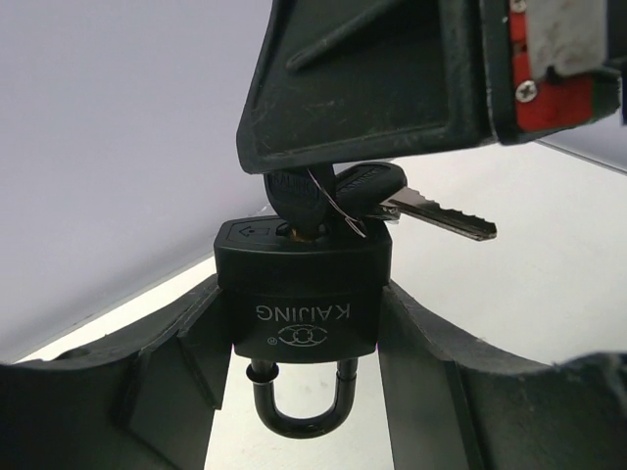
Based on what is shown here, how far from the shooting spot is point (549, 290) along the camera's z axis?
39.7cm

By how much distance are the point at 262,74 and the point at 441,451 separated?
93 millimetres

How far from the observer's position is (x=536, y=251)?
437 mm

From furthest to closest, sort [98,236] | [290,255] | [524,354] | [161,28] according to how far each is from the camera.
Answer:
[98,236] → [161,28] → [524,354] → [290,255]

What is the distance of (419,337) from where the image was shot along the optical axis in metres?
0.085

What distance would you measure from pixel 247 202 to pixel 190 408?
0.496m

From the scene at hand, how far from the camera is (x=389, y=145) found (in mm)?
75

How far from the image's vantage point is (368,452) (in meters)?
0.319

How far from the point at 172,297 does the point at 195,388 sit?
0.433 m

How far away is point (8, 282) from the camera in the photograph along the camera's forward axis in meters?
0.454

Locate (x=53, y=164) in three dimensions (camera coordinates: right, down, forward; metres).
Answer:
(-0.291, -0.082, 0.417)

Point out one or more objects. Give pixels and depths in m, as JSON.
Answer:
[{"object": "black-headed key", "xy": [299, 201], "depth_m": 0.120}, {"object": "spare key", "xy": [436, 213], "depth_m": 0.117}, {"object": "black padlock", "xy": [304, 294], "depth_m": 0.120}]

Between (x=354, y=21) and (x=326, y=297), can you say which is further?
(x=326, y=297)

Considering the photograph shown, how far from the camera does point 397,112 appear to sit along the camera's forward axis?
0.074m

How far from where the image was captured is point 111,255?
505 millimetres

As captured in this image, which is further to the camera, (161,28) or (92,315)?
(92,315)

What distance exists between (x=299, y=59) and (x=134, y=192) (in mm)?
454

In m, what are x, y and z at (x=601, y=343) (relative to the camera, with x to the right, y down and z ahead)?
(0.259, 0.095, 0.346)
